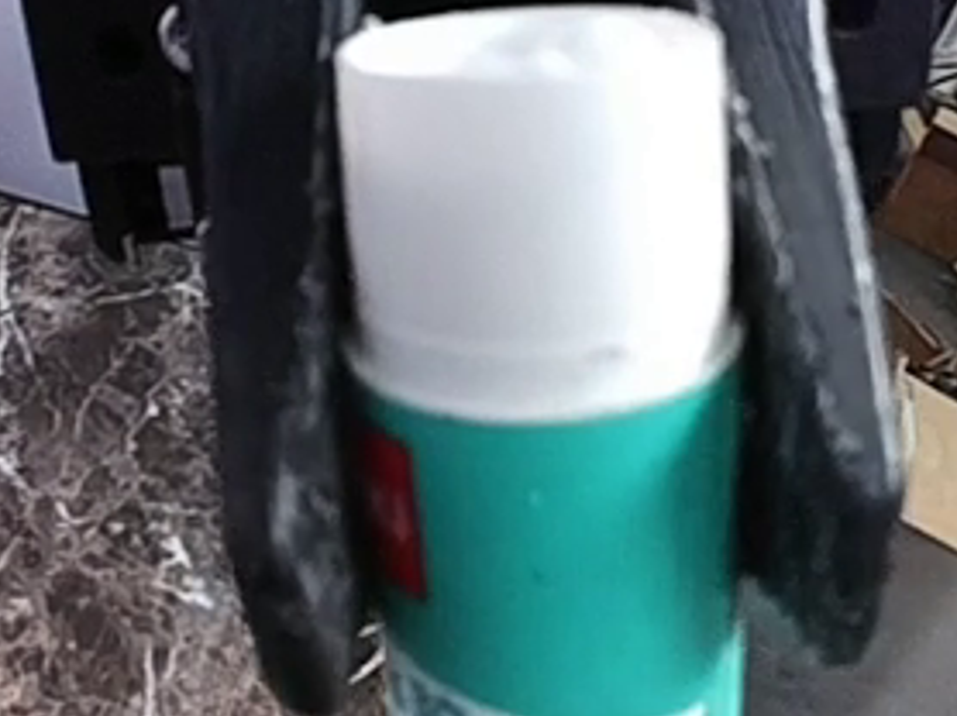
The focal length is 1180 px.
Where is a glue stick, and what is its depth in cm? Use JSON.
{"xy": [535, 160], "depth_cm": 5.4}
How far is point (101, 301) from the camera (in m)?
0.633
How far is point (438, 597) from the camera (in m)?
0.060
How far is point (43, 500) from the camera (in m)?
0.488
